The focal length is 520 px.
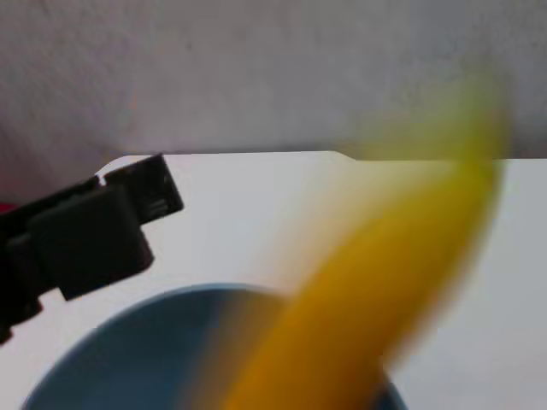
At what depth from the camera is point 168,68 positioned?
0.673 metres

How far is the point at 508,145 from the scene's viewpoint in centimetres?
52.3

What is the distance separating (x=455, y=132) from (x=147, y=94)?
420 millimetres

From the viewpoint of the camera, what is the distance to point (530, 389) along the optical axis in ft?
1.025

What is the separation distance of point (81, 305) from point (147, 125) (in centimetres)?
32.7

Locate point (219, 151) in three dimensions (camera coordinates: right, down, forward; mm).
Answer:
(-85, -78, 736)

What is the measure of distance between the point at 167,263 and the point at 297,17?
0.946ft

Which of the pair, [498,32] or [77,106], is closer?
[498,32]

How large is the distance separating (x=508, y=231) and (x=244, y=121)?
36.3 centimetres

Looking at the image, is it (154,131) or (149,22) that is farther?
(154,131)

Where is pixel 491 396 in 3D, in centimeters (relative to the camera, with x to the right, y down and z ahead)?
(12.8, 11.6, 31.7)

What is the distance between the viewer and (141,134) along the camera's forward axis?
794 mm

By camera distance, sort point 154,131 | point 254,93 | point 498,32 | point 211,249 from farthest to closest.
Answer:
point 154,131, point 254,93, point 211,249, point 498,32

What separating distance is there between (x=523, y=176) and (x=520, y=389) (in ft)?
0.747

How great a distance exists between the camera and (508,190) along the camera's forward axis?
470mm

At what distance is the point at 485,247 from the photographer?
16.54 inches

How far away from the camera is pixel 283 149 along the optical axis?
2.209 feet

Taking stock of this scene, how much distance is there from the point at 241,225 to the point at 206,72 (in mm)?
213

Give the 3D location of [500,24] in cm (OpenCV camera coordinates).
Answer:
(19.2, -15.8, 45.4)

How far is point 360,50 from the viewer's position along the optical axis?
0.529 meters

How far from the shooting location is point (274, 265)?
48.4 cm

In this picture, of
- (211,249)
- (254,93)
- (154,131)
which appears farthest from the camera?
(154,131)

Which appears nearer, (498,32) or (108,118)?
(498,32)
